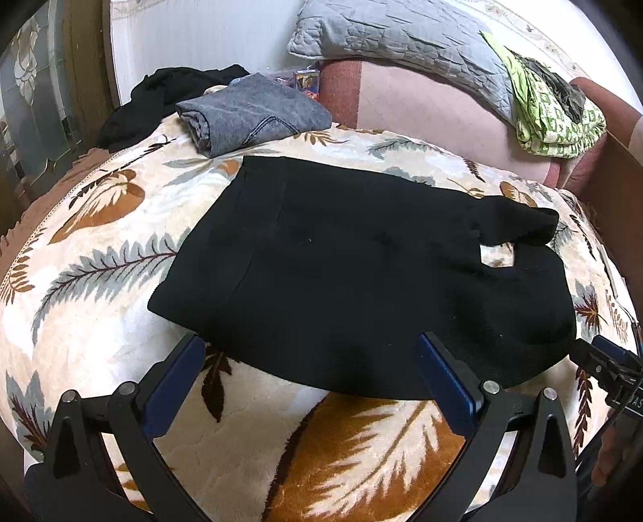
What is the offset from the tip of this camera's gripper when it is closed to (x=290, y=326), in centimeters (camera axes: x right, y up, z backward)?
(-1.2, -0.8, -3.1)

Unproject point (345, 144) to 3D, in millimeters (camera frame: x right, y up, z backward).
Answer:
(64, 207, -398)

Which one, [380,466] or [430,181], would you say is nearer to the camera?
[380,466]

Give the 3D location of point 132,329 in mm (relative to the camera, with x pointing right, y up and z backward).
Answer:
(-136, -52, -150)

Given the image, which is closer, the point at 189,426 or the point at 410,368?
the point at 189,426

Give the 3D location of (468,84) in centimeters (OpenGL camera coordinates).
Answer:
(38.5, 42.8, -38.2)

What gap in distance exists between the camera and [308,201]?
9.71 inches

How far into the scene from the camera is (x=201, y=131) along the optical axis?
301 millimetres

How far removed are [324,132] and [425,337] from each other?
16.38 inches

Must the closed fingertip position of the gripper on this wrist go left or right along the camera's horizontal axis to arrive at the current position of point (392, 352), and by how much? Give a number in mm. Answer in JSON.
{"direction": "right", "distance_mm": 57}

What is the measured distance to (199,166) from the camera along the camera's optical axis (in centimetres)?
31.3

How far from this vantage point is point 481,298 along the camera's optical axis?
16.6 cm

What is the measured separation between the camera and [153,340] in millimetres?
148

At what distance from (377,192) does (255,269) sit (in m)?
0.166

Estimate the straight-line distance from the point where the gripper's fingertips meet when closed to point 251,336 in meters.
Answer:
0.048

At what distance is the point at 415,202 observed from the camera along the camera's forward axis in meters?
0.255

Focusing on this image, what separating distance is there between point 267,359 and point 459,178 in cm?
41.7

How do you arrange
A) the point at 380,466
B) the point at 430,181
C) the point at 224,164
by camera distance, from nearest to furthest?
the point at 380,466, the point at 224,164, the point at 430,181

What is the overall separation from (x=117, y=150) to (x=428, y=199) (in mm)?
572

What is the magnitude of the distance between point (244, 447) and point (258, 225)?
17.8 centimetres

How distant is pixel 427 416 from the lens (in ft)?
0.429

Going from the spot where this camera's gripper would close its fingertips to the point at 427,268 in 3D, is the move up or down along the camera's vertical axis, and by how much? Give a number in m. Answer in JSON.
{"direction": "up", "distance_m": 0.030}

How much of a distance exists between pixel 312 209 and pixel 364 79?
17.02 inches

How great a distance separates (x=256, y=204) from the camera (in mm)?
239

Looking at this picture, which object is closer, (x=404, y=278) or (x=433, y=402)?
(x=433, y=402)

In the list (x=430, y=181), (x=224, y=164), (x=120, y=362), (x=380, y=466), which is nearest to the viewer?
(x=380, y=466)

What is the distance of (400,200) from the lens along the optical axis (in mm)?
255
